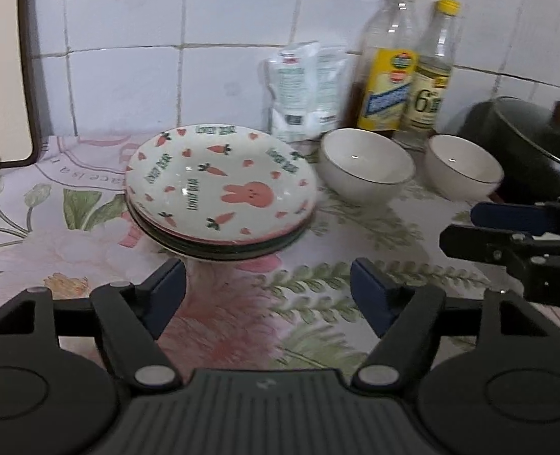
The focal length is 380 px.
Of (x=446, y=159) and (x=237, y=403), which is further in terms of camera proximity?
(x=446, y=159)

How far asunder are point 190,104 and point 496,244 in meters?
0.447

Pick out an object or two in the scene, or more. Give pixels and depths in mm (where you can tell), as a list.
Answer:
- larger bowl [367,165]: 496 mm
- smaller bowl [463,166]
- white packet [303,91]: 493 mm
- black pot [536,147]: 473 mm

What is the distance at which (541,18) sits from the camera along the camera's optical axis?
55.7 centimetres

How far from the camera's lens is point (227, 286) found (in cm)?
35.0

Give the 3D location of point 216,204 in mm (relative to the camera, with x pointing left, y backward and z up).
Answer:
(66, -394, 24)

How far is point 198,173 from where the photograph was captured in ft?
1.395

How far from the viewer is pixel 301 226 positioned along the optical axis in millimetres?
364

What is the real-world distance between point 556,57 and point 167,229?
2.940 ft

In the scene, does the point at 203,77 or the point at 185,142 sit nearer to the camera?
the point at 185,142

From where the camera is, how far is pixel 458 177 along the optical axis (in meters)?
0.455

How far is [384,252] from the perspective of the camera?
1.359 ft

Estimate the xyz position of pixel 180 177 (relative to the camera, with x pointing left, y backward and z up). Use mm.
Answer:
(110, -413, 54)

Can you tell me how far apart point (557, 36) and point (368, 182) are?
67.0 centimetres

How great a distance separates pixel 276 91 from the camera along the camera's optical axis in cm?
49.0

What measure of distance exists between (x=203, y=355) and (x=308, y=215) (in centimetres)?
16.2

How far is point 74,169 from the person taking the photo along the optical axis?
16.73 inches

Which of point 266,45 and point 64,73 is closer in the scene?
point 64,73
